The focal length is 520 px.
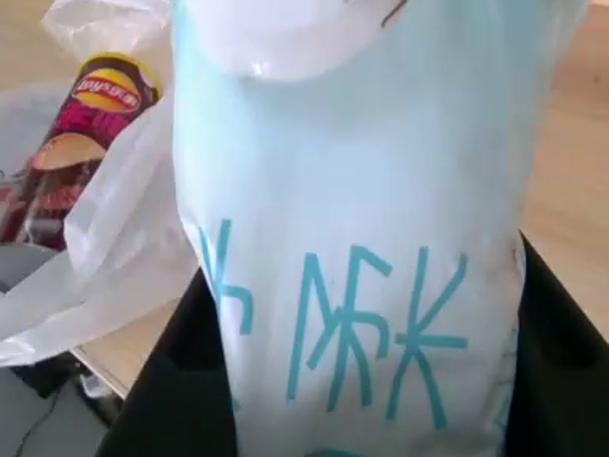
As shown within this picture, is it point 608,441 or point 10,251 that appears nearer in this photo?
point 608,441

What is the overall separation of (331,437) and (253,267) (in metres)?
0.028

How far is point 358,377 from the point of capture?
0.249 ft

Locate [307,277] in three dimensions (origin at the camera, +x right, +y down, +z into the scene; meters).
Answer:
(0.000, 0.007, 0.076)

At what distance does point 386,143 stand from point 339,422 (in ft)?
0.135

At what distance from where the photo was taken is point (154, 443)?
0.070 metres

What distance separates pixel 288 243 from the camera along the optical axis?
0.250 feet

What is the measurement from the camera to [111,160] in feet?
0.920

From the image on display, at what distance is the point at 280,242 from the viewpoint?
3.01 inches

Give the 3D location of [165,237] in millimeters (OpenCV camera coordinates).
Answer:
(-80, 5, 307)

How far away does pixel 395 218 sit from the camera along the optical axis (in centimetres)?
7.4

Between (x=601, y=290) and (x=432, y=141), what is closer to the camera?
(x=432, y=141)

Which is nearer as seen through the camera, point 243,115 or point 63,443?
point 243,115

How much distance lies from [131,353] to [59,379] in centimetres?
123.2

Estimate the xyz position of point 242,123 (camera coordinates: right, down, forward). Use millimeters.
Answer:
(-9, -15, 76)

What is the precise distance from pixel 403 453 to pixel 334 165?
4.4 centimetres

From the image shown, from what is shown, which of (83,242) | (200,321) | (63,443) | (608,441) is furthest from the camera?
(63,443)

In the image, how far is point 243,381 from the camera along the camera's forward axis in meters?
0.077

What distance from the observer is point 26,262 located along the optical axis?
31.3 centimetres

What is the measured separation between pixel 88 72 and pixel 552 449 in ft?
1.390

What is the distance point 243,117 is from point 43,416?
148.0 cm

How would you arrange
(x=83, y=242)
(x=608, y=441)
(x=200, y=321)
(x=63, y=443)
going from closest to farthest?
(x=608, y=441) < (x=200, y=321) < (x=83, y=242) < (x=63, y=443)

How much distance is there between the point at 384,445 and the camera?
3.04 inches
